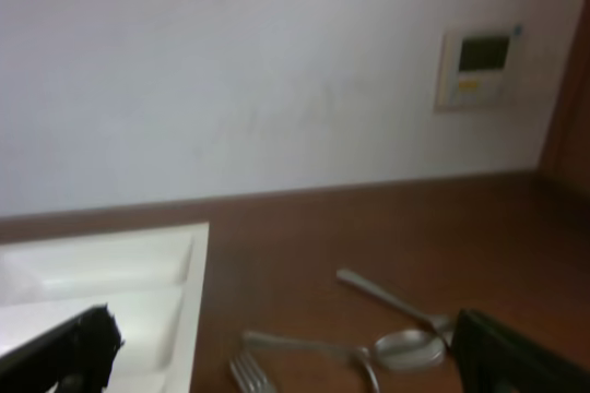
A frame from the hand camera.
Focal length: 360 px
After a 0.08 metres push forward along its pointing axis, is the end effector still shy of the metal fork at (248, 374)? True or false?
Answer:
true
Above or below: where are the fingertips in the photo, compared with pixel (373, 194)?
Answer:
below
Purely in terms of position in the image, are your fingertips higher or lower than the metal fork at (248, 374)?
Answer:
higher
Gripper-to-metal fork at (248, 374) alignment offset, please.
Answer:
0.031 metres to the left, 0.217 metres down
